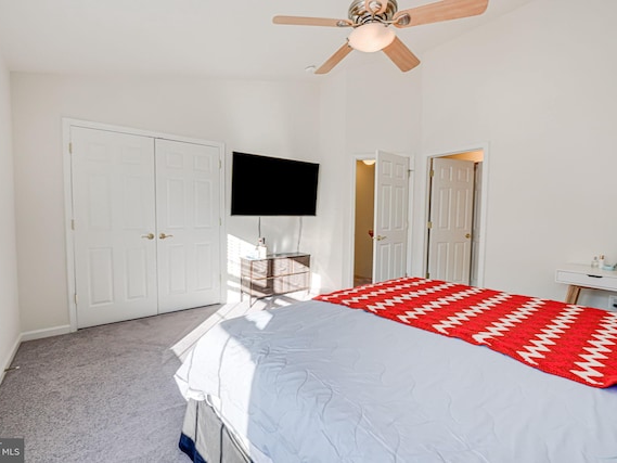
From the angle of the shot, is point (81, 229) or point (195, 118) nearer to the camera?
point (81, 229)

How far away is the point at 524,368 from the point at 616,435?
1.00 feet

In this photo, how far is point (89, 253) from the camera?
3.12 m

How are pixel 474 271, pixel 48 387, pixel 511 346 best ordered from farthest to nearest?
pixel 474 271 > pixel 48 387 > pixel 511 346

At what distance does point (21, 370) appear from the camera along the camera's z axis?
91.9 inches

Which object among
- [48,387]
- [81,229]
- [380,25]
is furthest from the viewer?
[81,229]

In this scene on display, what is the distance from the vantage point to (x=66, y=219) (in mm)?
2979

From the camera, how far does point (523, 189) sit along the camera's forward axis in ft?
10.8

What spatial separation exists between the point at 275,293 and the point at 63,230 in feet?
8.20

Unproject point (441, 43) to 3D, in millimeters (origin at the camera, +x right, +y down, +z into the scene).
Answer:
(1615, -2280, 3887)

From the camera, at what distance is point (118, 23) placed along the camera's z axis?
7.62ft

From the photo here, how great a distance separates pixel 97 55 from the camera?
270 cm

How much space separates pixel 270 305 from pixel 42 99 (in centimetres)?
317

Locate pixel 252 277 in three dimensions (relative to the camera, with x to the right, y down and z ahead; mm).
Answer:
(-740, 595, 4067)

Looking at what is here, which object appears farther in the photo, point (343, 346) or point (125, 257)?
point (125, 257)

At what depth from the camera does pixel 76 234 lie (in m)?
3.04

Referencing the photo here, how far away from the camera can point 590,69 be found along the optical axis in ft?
9.31

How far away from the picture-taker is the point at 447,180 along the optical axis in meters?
4.28

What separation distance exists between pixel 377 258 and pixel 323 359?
289 cm

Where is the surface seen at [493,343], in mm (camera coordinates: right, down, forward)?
(747, 452, 1300)

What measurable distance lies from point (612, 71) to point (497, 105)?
2.90 ft

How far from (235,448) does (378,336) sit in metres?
0.72

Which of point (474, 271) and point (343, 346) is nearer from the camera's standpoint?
point (343, 346)
